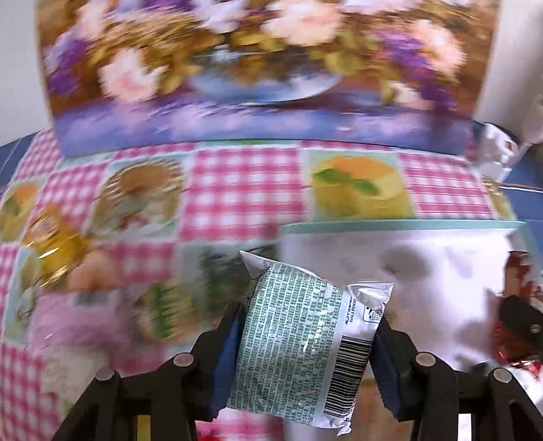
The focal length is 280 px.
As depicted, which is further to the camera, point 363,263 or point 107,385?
point 363,263

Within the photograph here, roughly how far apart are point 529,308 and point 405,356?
0.359ft

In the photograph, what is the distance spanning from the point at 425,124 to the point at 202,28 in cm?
29.2

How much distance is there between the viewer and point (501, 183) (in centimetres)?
29.9

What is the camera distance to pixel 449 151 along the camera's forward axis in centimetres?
32.0

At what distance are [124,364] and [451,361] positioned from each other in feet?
0.931

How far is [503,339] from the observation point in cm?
15.6

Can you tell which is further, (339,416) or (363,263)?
(363,263)

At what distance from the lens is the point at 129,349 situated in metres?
0.182

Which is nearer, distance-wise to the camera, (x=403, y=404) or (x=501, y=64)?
(x=403, y=404)

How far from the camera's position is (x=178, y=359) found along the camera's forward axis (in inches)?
2.91

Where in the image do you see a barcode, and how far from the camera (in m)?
(347,377), 0.085 m

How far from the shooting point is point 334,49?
24.9 cm

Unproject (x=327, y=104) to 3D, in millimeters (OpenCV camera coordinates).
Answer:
(62, -136, 292)

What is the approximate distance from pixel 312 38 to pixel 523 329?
31.2 cm

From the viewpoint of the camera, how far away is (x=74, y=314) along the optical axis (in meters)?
0.167

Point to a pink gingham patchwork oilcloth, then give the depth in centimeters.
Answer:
(240, 195), 27.9 centimeters

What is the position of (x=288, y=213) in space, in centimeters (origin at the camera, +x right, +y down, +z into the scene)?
(1.7, -0.7, 26.6)

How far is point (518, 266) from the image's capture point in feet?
0.399
